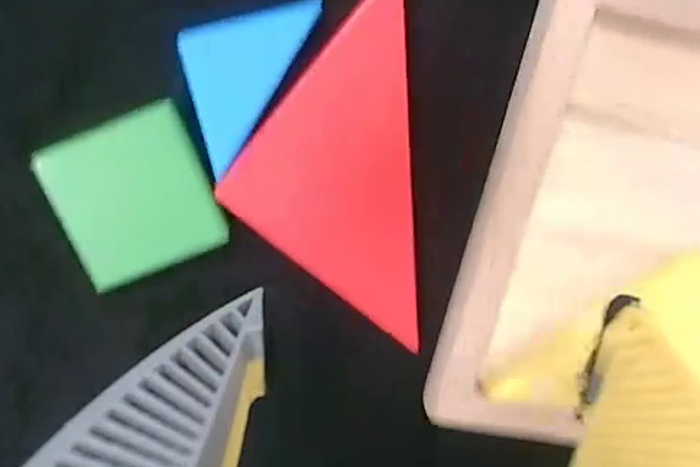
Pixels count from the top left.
Suppose someone exchanges the positions of the large red triangle at 344,175 and the green square; where would the green square sit relative to the large red triangle at 344,175 in the photo, right or left? Return JSON.
Answer:
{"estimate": "right"}
If a robot misplaced the large red triangle at 344,175 onto the green square's location, which direction in the image fixes it, right or left? Return JSON.
Answer:
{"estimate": "right"}
If this photo were turned upside down, which would then appear higher in it: the small blue triangle at 243,58 or the large red triangle at 344,175? Return JSON.
Answer:
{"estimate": "the large red triangle"}
